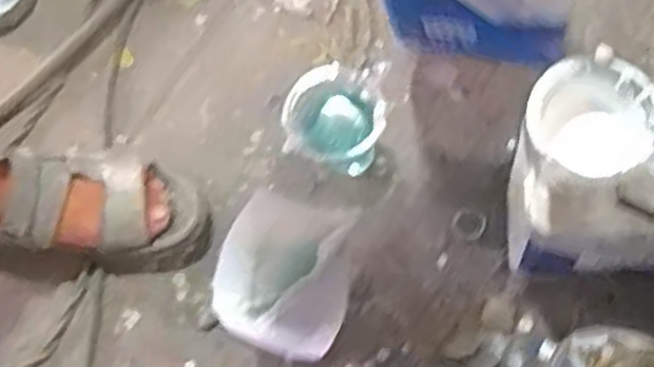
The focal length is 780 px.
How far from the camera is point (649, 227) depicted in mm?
571

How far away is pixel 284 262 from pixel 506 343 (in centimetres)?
23.0

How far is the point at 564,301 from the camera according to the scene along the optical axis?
71.9cm

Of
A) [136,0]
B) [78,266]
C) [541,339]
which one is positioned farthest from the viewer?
[136,0]

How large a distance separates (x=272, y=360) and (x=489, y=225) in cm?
24.3

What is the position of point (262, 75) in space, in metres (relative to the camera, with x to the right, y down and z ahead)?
(-0.066, -0.115, 0.848)

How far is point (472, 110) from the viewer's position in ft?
2.617

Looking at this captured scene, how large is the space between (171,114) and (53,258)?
182mm

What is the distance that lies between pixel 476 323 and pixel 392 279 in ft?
0.289

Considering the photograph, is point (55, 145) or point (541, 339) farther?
point (55, 145)

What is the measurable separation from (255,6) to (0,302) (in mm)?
389

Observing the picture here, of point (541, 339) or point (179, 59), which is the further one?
point (179, 59)

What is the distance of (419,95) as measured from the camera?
810mm

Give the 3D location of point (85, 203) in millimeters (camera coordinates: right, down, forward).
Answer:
(-218, 18, 762)

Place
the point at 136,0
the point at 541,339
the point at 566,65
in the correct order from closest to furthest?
the point at 566,65
the point at 541,339
the point at 136,0

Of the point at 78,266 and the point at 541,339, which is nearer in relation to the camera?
the point at 541,339

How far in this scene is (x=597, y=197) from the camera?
583 millimetres

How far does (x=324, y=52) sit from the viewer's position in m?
0.846

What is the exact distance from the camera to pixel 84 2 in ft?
2.942

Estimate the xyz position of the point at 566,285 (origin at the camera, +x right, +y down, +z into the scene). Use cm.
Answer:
(23.1, 9.9, 72.8)

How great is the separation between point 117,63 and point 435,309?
0.432 meters

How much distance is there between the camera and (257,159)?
2.654ft

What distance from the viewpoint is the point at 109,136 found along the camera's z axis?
841 mm
